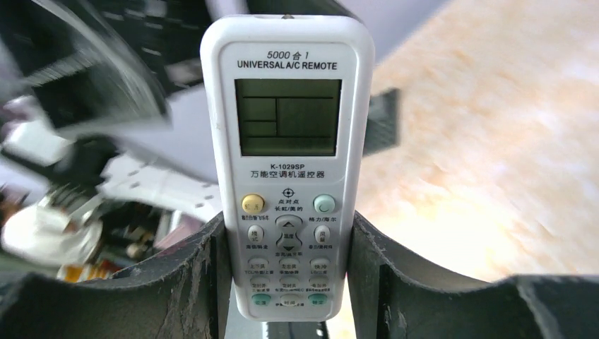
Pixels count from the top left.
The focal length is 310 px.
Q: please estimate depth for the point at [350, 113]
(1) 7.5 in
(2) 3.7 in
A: (2) 3.7 in
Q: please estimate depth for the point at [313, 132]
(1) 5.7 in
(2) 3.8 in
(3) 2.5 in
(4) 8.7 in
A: (2) 3.8 in
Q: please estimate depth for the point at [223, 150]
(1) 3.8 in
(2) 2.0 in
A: (1) 3.8 in
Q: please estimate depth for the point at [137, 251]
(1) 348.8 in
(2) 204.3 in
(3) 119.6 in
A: (3) 119.6 in
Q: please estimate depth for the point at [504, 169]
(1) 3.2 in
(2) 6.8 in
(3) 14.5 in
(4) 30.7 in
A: (3) 14.5 in
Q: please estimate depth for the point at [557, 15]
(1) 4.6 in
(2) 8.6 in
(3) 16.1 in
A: (3) 16.1 in
